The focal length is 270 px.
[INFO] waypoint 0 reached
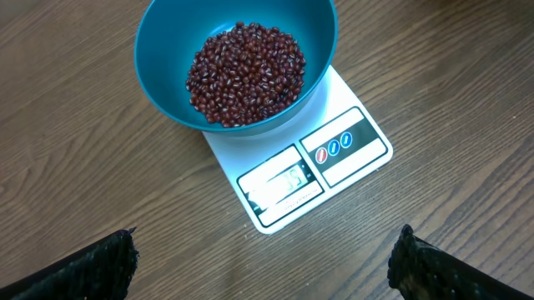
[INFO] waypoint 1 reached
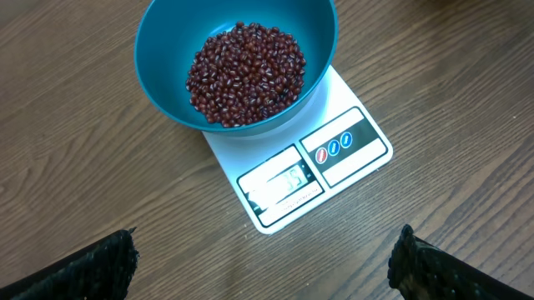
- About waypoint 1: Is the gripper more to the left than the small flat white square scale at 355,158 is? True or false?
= True
